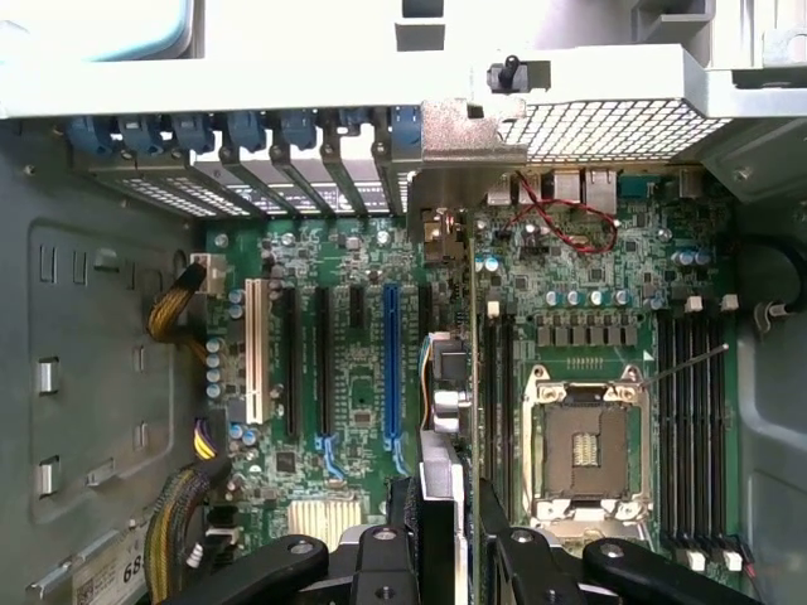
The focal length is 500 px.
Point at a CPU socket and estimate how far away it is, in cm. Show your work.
Position in the image: (585, 440)
Endpoints: (523, 453), (650, 453)
Size in pixels = 650 - 523 = 127 px
True size ≈ 7.5 cm
Distance = focal length × true size / size in pixels = 500 × 7.5 / 127 = 29.5 cm
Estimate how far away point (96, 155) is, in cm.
19.7
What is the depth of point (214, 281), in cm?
29.2
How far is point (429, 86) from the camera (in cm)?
15.3
